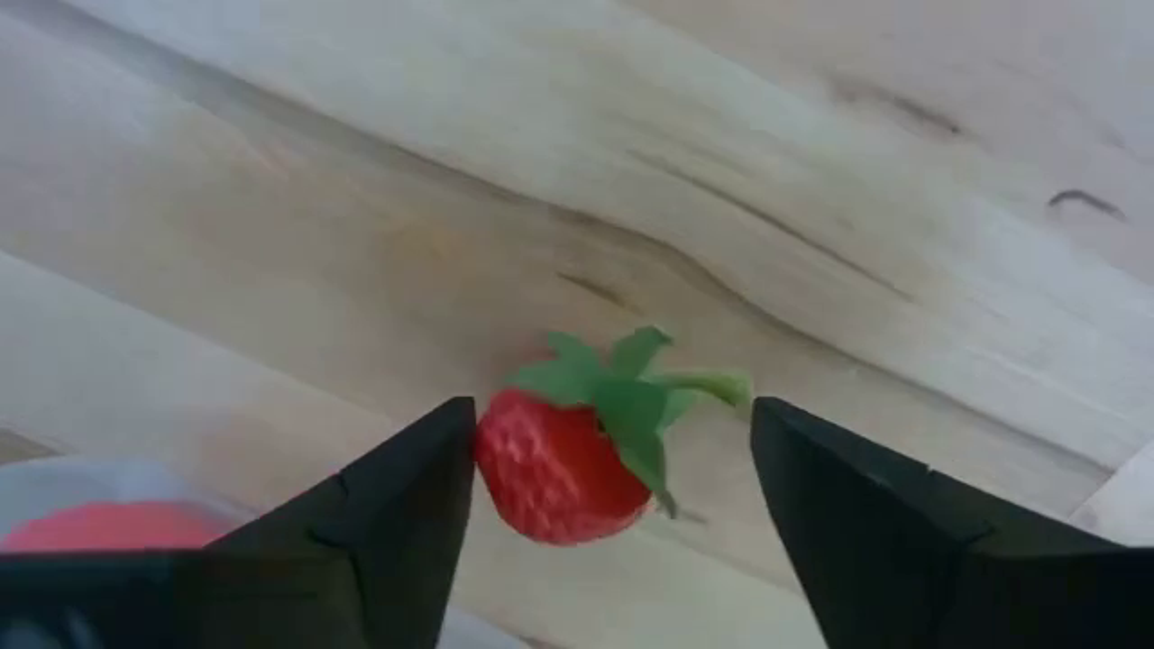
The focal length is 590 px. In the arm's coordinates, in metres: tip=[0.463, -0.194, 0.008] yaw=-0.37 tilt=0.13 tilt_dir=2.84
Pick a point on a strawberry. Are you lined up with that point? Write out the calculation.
Strawberry: pixel (563, 467)
Going straight down, the gripper lands at: (632, 423)
Offset right in the image ≈ -0.010 m
Offset up in the image ≈ 0.001 m
Image right, in the arm's axes = (cos(yaw), sin(yaw)) = (cos(-0.37), sin(-0.37)) = (0.932, -0.362)
Image up, in the arm's axes = (-sin(yaw), cos(yaw)) = (0.362, 0.932)
Move = offset right × image right + offset up × image up = -0.010 × (0.932, -0.362) + 0.001 × (0.362, 0.932) = (-0.009, 0.005) m
Target = tip + move = (0.463, -0.194) + (-0.009, 0.005) = (0.454, -0.189) m
Length of the move = √((-0.009)² + 0.005²) = 0.010 m
Lined up (within 0.02 m)? 0.010 < 0.02, so yes
